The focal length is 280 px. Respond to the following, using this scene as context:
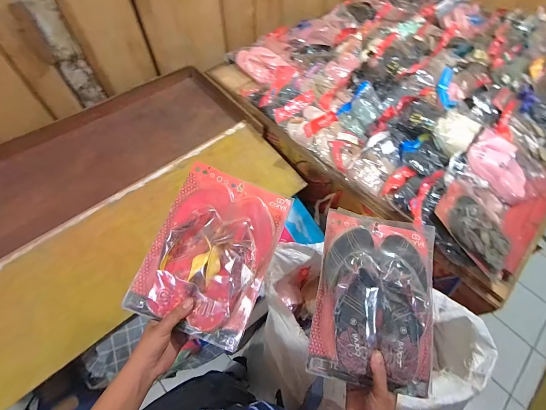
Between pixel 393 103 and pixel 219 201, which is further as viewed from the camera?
pixel 393 103

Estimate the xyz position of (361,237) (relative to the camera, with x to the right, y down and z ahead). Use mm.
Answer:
(169, 61, 528)

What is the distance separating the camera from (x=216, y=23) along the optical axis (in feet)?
4.352

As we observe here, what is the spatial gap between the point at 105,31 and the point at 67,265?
2.867 ft

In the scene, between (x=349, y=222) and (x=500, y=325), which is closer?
(x=349, y=222)

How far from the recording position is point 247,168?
3.671ft

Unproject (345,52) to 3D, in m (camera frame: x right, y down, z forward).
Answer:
(0.336, -0.711, 1.292)

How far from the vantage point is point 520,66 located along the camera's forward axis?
54.06 inches

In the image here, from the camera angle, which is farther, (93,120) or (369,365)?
(93,120)

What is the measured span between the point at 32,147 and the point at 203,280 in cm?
101.1

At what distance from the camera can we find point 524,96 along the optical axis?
47.29 inches

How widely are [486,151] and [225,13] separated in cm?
128.3

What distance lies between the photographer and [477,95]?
48.29 inches

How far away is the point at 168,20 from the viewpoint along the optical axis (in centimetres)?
118.1

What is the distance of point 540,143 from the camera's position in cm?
106.5

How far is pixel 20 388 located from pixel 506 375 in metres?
2.074

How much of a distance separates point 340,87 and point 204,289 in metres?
1.078

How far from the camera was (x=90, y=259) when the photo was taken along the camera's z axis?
83.8 cm

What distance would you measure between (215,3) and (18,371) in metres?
1.510

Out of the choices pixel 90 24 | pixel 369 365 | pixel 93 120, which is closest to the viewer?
pixel 369 365

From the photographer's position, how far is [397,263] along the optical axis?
49.8 centimetres

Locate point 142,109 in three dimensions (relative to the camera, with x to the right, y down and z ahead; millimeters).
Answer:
(-551, -403, 1172)

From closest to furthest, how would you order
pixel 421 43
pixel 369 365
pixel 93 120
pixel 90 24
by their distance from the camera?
pixel 369 365, pixel 90 24, pixel 93 120, pixel 421 43
